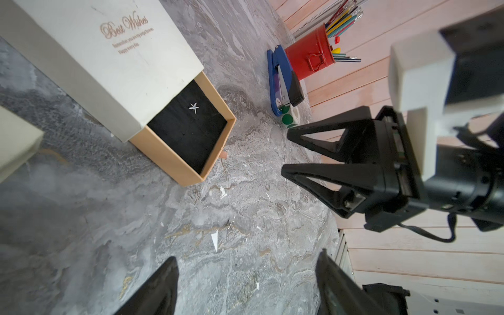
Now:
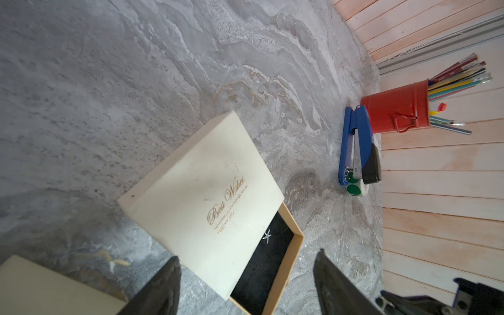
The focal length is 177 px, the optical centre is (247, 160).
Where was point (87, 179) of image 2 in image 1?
out of view
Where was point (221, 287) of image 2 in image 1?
[134, 111]
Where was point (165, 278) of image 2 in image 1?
on the gripper
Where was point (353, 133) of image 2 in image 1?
[277, 71]
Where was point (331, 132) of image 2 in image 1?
[256, 65]
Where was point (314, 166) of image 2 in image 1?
[243, 86]
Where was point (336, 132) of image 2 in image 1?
[262, 67]
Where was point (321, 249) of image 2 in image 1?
[266, 165]
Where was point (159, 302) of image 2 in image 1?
on the gripper
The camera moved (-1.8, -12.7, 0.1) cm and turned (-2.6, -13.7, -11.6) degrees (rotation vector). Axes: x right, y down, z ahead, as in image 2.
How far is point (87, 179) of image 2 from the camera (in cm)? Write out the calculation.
Match in image 1: out of view, so can't triangulate
Estimated depth ≈ 10.4 cm
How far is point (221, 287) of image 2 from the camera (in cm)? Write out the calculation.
Match in image 1: (134, 111)
Lens distortion: small, but non-square pixels can throw off triangulation
Estimated depth ≈ 12.1 cm
